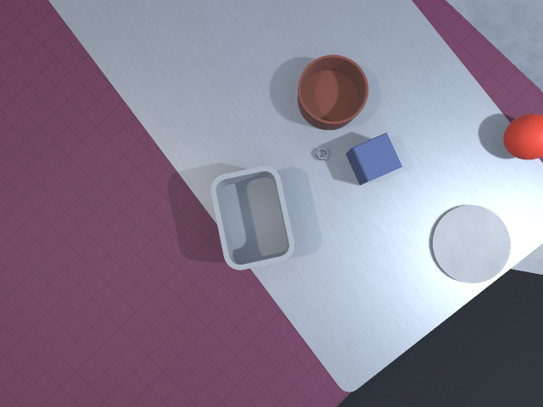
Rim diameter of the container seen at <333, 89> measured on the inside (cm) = 6.9
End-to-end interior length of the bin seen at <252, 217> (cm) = 8.6
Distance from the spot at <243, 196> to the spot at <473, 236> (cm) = 26.0
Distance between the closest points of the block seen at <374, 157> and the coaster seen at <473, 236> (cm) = 7.6
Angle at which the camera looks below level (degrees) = 87
